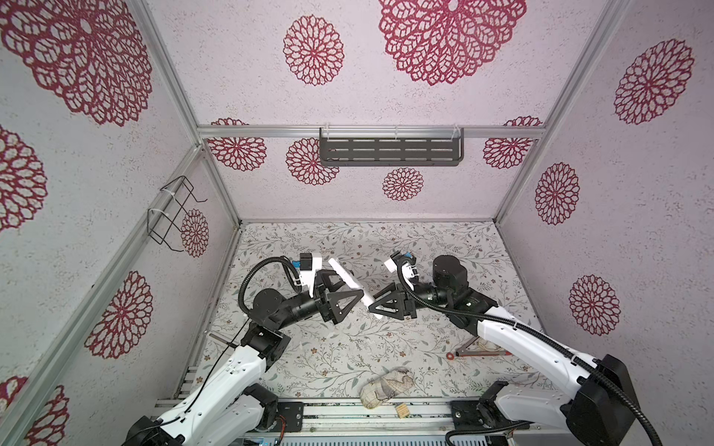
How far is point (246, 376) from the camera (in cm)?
51.7
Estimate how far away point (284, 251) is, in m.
1.132
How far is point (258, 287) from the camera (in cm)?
102.1
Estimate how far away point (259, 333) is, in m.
0.585
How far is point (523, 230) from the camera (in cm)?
128.0
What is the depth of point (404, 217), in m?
1.275
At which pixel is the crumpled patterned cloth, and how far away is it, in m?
(393, 382), 0.778 m
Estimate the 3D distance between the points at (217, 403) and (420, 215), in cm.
105.5
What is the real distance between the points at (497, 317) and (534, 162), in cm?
77.6
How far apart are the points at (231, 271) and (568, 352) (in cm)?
104.4
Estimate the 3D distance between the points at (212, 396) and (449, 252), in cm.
93.7
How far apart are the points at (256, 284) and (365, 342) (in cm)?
45.7
